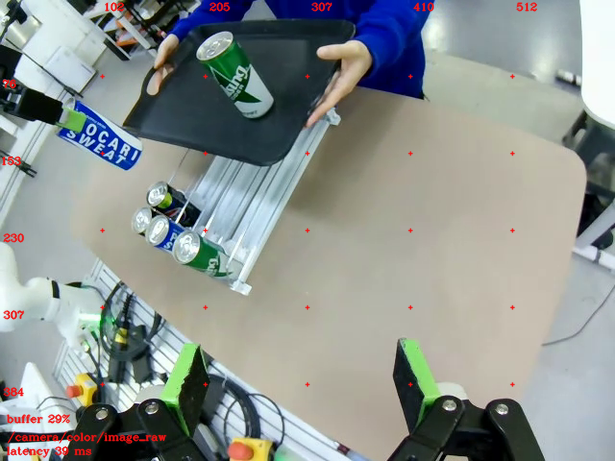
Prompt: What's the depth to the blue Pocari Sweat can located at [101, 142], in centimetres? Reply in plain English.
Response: Estimated at 38.0 cm.

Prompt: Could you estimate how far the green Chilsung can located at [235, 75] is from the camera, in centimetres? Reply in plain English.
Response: Estimated at 41.4 cm.

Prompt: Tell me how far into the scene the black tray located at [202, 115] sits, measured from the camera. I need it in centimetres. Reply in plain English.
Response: Somewhere near 54.5 cm.

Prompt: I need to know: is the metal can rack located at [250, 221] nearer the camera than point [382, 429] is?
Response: No

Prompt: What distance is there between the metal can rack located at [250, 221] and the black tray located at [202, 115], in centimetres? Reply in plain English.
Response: Around 21.2 cm.

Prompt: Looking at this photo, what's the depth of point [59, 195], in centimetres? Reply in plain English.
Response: Close to 255.9 cm.

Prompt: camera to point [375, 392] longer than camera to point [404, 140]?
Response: No

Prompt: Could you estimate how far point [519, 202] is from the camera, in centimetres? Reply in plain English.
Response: About 49.0 cm from the camera.

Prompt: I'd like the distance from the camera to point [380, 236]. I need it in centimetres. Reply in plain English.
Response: Approximately 55.4 cm.

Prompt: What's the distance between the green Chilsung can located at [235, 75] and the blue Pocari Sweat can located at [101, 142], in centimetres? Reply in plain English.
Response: Straight line: 19.4 cm.

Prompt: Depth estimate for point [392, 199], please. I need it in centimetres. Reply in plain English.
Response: Looks like 56.7 cm.

